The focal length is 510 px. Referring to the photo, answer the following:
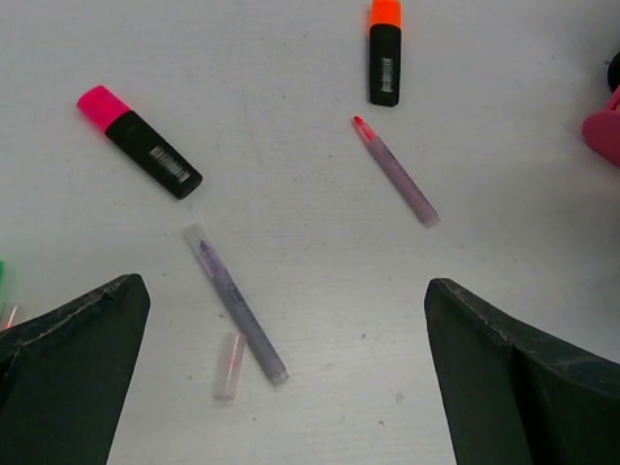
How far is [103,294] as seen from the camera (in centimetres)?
12.4

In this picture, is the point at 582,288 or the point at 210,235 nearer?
the point at 210,235

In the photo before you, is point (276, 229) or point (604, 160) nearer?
point (276, 229)

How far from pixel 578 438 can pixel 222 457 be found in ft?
0.894

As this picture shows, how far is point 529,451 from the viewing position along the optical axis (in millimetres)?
83

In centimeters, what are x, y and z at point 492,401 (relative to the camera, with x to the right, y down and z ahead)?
(3.5, 3.2, 9.8)

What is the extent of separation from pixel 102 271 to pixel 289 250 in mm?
125

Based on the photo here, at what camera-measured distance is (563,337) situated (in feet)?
1.200

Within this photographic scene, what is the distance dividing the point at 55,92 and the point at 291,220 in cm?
20.3

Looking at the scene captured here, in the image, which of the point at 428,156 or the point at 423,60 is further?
the point at 423,60

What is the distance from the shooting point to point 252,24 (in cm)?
43.3

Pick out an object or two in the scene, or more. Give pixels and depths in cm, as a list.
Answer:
- pink highlighter (140,143): 35.7 cm
- pink-tipped pen (396,170): 38.9 cm
- purple pen (236,302): 33.5 cm
- orange highlighter (384,50): 42.4 cm

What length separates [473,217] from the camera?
1.288 ft

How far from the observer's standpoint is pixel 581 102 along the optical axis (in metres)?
0.455

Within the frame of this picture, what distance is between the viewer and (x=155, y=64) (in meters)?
0.402

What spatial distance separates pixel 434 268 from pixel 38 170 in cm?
28.9

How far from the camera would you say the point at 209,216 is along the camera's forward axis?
36.0 centimetres

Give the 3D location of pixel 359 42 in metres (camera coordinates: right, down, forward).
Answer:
(0.043, -0.164, 0.443)
